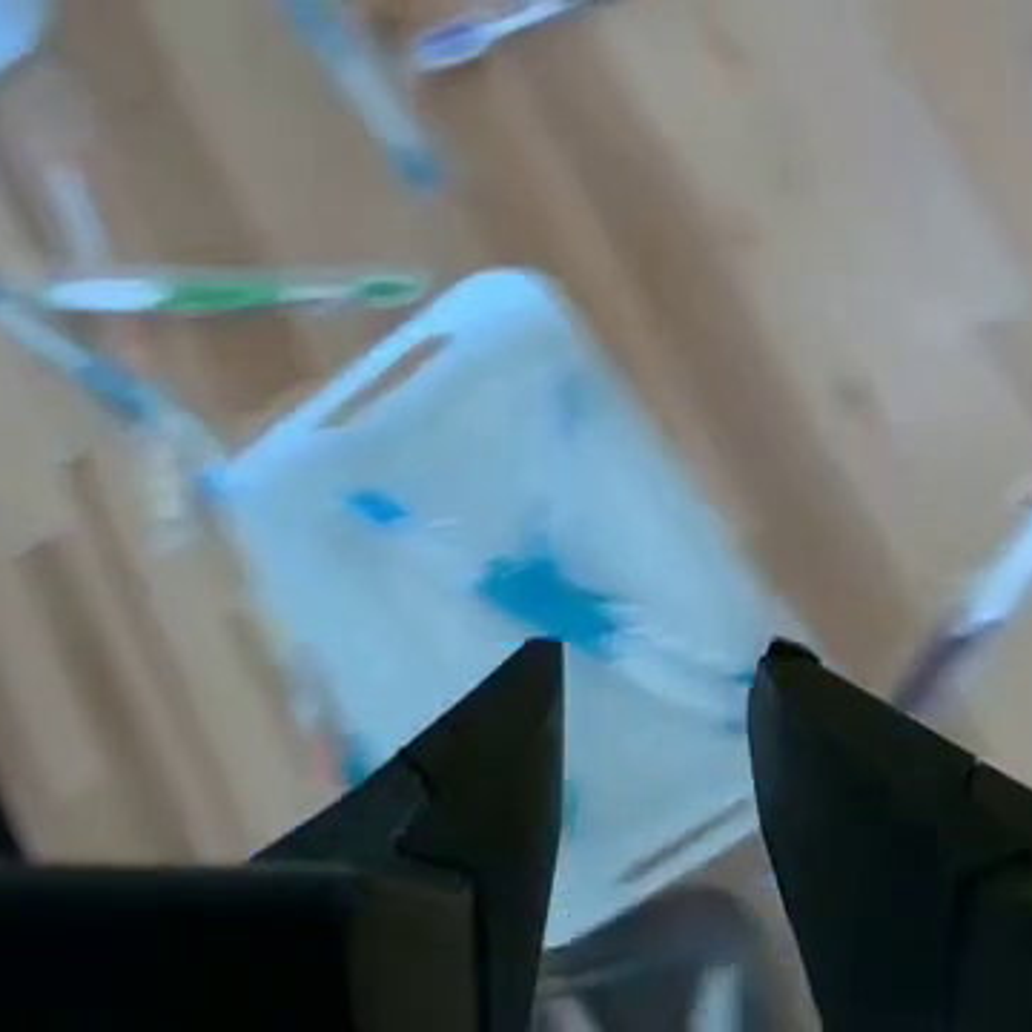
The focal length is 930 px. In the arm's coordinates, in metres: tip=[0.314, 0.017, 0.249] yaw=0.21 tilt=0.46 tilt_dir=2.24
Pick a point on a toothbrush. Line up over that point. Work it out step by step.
Toothbrush: pixel (179, 290)
Spot straight below the gripper: (742, 601)
Offset right in the image ≈ -0.247 m
Offset up in the image ≈ 0.136 m
Image right, in the arm's axes = (cos(yaw), sin(yaw)) = (cos(0.21), sin(0.21)) = (0.978, 0.208)
Image up, in the arm's axes = (-sin(yaw), cos(yaw)) = (-0.208, 0.978)
Move = offset right * image right + offset up * image up = -0.247 * (0.978, 0.208) + 0.136 * (-0.208, 0.978) = (-0.270, 0.082) m
New position = tip + move = (0.314, 0.017) + (-0.270, 0.082) = (0.044, 0.099) m
Distance to move = sqrt((-0.270)^2 + 0.082^2) = 0.282 m
Already lined up (within 0.02 m)? 0.282 >= 0.02, so no
